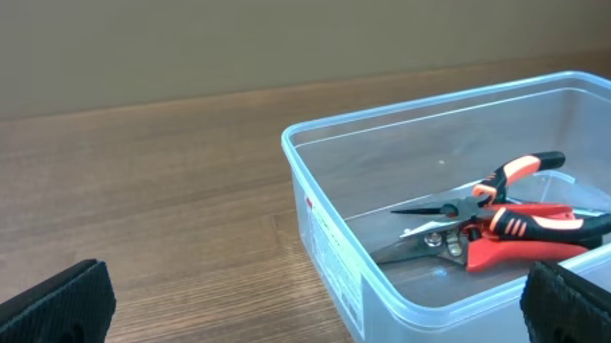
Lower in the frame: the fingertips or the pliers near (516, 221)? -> the fingertips
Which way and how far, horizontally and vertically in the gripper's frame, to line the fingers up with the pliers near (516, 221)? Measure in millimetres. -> 148 mm to the right and 137 mm down
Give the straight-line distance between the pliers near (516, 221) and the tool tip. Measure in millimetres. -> 281 mm
